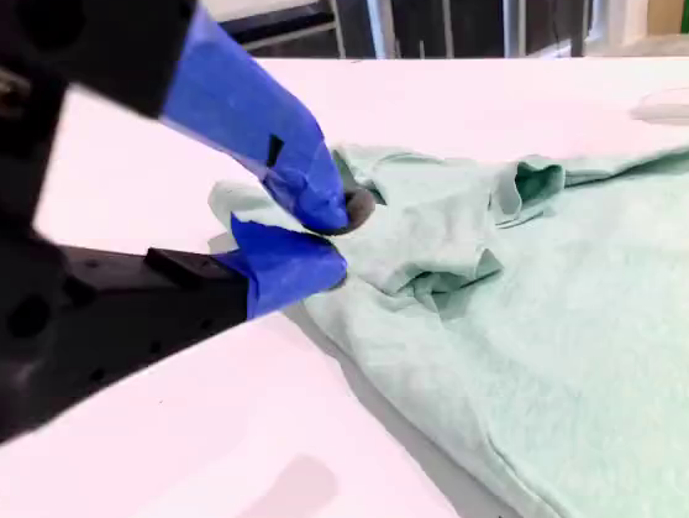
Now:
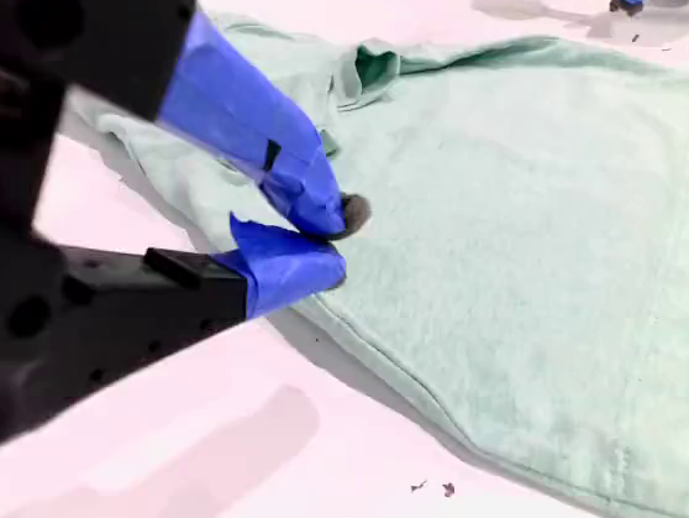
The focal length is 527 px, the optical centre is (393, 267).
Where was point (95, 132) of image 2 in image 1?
hidden
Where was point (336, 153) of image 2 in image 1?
[499, 273]
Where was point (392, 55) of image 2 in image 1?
[555, 168]
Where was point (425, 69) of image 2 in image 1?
[592, 180]
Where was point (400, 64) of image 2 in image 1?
[565, 177]
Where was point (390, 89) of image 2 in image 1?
[554, 203]
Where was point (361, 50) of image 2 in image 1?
[521, 166]
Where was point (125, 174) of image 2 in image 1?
hidden
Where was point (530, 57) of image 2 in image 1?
out of view
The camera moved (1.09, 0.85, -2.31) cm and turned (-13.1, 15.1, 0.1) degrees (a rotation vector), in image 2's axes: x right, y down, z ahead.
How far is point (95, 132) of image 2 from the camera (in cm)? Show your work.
In image 1: hidden, so can't triangulate
Depth by eye ≈ 25.0 cm
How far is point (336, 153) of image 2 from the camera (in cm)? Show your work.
In image 1: (499, 273)
Lens distortion: too large to triangulate
Depth by eye ≈ 23.3 cm
